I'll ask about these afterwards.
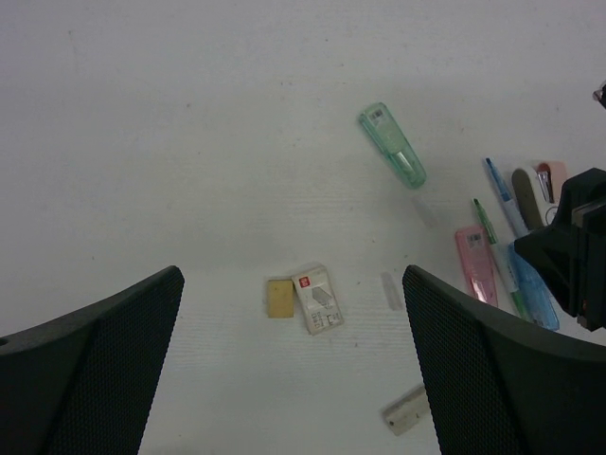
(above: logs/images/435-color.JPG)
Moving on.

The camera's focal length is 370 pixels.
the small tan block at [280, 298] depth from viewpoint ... 31.8 centimetres.
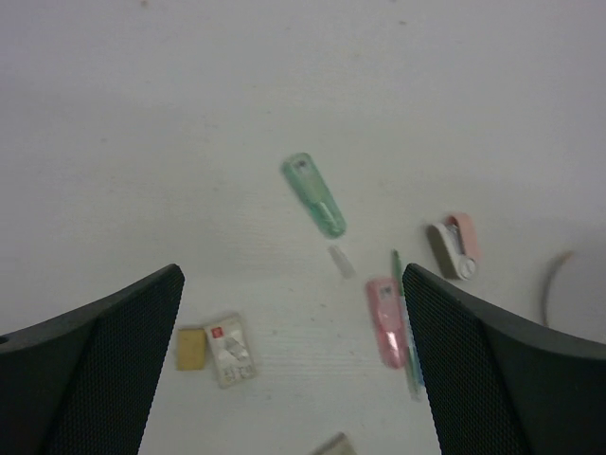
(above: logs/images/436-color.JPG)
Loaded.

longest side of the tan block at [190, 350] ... 3.4 centimetres.
